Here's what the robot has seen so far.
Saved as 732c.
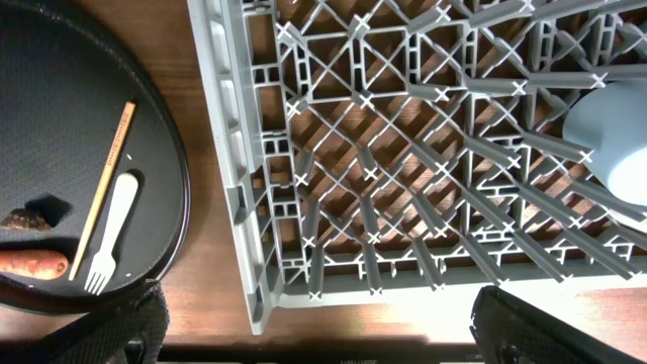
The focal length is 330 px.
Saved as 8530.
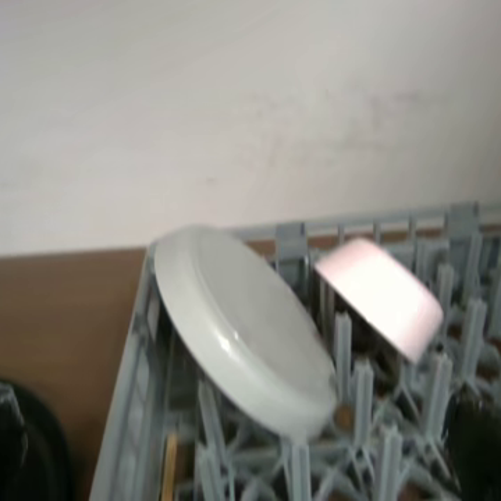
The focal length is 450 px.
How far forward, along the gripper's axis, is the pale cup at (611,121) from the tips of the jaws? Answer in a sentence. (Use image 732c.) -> Measured along the approach axis, the fingertips are short of the pale cup at (611,121) by 17.6 centimetres.
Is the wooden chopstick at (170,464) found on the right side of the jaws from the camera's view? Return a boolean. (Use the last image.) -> False
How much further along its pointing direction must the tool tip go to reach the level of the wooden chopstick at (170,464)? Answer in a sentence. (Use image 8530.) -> The forward distance from the fingertips along the gripper's pointing direction to the wooden chopstick at (170,464) is 17.5 centimetres.
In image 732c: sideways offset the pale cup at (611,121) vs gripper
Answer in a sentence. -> Centering the tool tip on the pale cup at (611,121) calls for a sideways translation of 22.3 centimetres right.
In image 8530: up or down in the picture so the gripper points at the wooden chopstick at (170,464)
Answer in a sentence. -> To be aimed dead at the wooden chopstick at (170,464), I should move in my camera view down.
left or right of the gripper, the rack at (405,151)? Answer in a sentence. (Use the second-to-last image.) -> Horizontally, the rack at (405,151) is offset from the gripper to the right.
